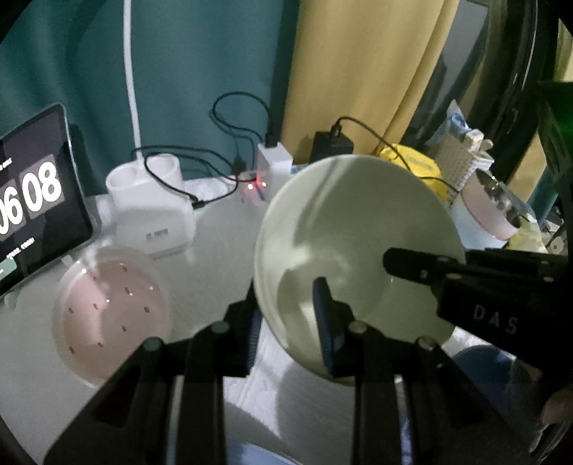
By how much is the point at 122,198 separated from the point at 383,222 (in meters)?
0.25

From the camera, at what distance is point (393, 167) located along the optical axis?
122 mm

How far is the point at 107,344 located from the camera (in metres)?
0.15

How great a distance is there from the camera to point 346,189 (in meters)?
0.14

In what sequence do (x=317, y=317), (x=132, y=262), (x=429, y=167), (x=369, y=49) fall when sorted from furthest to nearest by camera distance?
1. (x=429, y=167)
2. (x=369, y=49)
3. (x=132, y=262)
4. (x=317, y=317)

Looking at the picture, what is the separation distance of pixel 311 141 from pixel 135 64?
0.807ft

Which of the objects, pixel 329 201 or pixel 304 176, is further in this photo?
pixel 329 201

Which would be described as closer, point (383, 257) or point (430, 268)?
point (430, 268)

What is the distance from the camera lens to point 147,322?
0.565ft

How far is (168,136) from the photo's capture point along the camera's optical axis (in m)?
0.23

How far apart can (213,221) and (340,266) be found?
0.558 feet

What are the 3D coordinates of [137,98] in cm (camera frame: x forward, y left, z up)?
(17.1, 15.6, 13.9)

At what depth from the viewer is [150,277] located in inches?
6.45

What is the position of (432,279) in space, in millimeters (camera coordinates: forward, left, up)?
(106, -81, -26)

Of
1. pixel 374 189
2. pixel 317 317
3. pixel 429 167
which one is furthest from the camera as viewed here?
pixel 429 167

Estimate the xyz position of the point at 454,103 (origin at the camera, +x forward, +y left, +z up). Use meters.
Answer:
(0.306, -0.334, 0.254)

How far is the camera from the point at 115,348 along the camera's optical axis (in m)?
0.15

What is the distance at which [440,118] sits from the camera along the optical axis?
0.93m

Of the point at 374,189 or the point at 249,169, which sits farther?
the point at 249,169

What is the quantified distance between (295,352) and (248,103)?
27.4cm

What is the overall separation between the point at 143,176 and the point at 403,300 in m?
0.26

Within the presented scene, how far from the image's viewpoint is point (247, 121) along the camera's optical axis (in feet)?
0.89

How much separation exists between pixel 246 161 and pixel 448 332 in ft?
1.01
